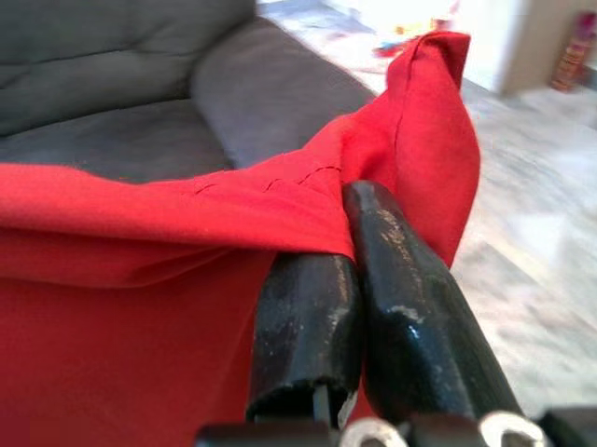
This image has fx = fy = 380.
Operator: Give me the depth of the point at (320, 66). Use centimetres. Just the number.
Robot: 70.4
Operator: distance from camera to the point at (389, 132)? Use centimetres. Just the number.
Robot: 11.0
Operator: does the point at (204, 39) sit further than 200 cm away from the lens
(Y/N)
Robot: N
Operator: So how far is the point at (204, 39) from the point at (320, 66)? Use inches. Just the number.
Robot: 13.8
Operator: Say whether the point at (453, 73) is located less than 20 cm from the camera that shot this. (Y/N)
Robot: Y
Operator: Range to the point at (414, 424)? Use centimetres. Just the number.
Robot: 4.7
